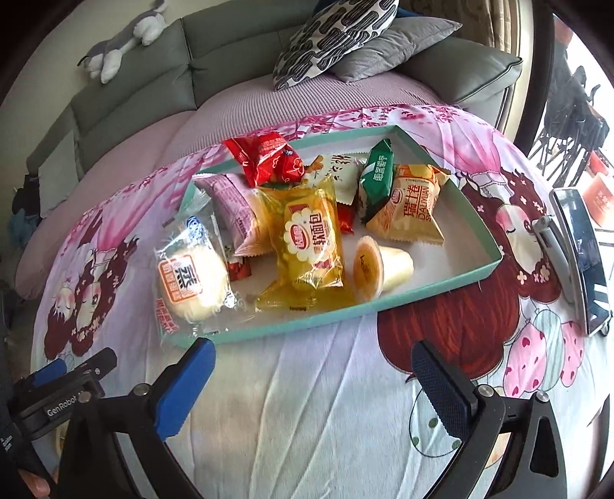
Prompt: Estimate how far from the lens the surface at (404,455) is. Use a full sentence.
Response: The camera's distance to the surface at (404,455) comes out to 11.4 cm.

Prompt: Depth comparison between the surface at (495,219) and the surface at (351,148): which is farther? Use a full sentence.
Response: Between the surface at (495,219) and the surface at (351,148), the object deeper in the scene is the surface at (351,148).

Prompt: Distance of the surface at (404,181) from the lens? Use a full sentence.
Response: Relative to the camera, the surface at (404,181) sits at a depth of 18.3 cm.

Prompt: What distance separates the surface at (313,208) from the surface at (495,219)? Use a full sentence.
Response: Measured in 3D, the distance from the surface at (313,208) to the surface at (495,219) is 19.8 cm.

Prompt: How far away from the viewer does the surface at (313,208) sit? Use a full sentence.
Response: The scene depth at the surface at (313,208) is 16.6 cm.

